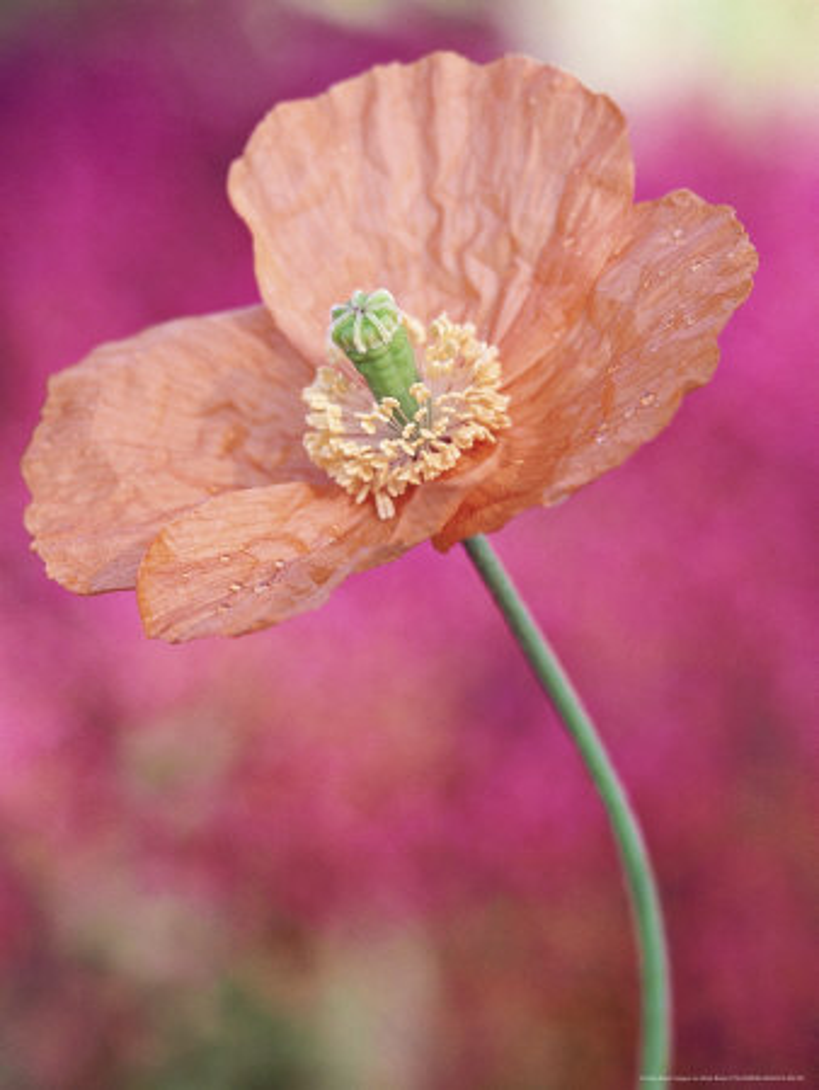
- Measure the width of the flower center at x=398, y=400 from the image. Answer in cm. A rough figure will do.
- 2 cm.
- Longest visible extent of the poppy flower at x=483, y=294? Answer in cm. A rough figure will do.
- 7 cm.
- From this vantage point, how far off is the poppy flower at x=483, y=294? Answer in cm. A rough figure will do.
- 21 cm.
